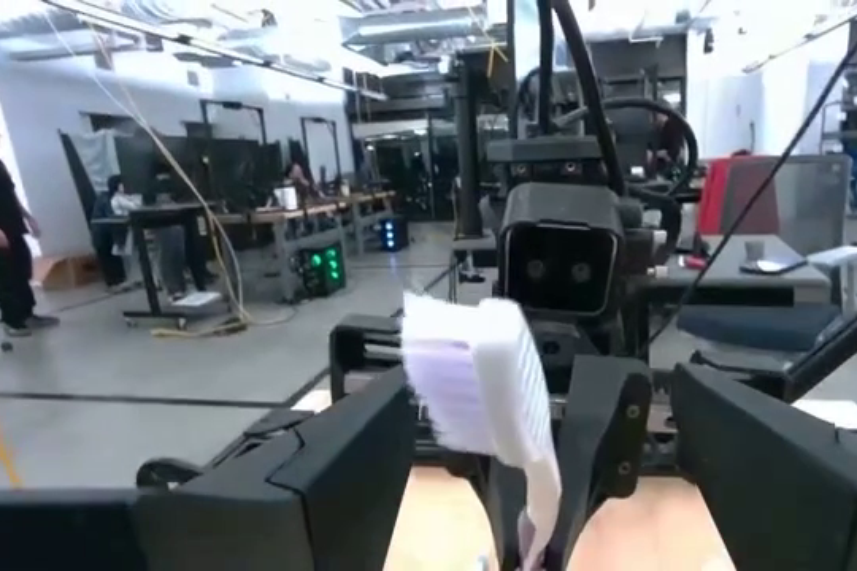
Checking alignment with the white toothbrush: does the arm go left or right? Reply in plain English. Answer: Measured against the claw, the white toothbrush lies left.
How far does the camera sit from the white toothbrush? In m, please. No need to be exact. Reply in plain English. Answer: The scene depth at the white toothbrush is 0.06 meters.
